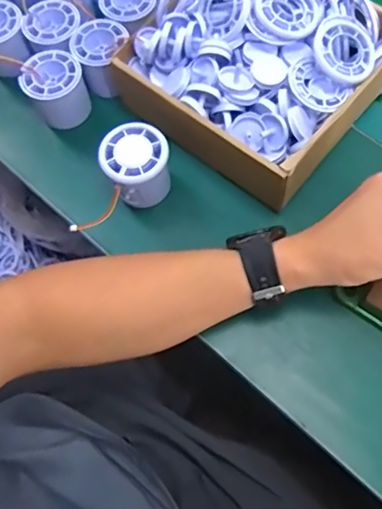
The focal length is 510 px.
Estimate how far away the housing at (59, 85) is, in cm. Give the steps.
Edges: (34, 54), (83, 122)
Real size ≈ 8.1 cm
Apparent size = √((83 − 34)² + (122 − 54)²) = 84 px
Depth = focal length × real size / apparent size = 510 × 8.1 / 84 = 49.2 cm
